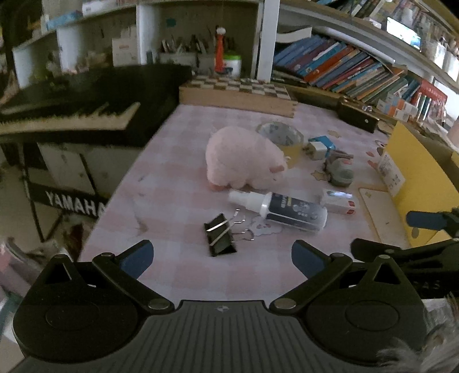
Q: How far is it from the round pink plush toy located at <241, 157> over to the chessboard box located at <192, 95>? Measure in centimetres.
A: Roughly 30.5 cm.
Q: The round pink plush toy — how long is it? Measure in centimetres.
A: Roughly 9.8 cm.
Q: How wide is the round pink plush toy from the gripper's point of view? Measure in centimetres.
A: Roughly 7.0 cm.
